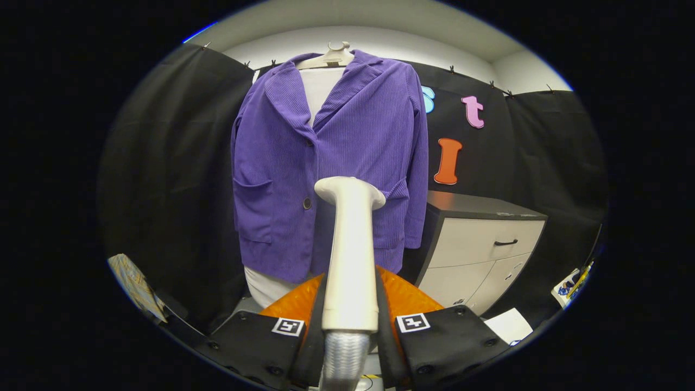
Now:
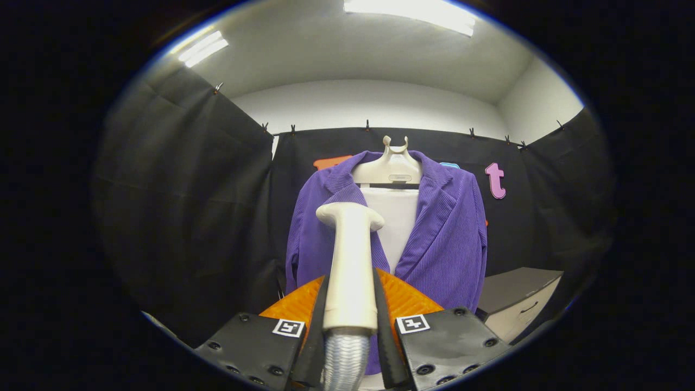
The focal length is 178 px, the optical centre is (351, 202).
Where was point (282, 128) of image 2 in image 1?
[263, 63]
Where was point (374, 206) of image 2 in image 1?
[307, 78]
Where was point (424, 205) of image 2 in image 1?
[347, 71]
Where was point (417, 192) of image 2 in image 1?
[345, 67]
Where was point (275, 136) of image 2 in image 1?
[256, 70]
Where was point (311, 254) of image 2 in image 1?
[251, 115]
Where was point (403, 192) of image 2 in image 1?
[334, 68]
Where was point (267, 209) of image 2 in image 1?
hidden
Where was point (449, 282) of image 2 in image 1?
[372, 134]
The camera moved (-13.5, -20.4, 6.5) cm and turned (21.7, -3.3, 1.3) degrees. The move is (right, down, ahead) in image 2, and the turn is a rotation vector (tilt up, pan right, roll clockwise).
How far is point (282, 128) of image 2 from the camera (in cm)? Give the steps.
In image 1: (263, 63)
Lens distortion: too large to triangulate
Depth by eye: about 128.1 cm
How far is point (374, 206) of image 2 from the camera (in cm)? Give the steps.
In image 1: (307, 78)
Lens distortion: too large to triangulate
Depth by eye: about 35.3 cm
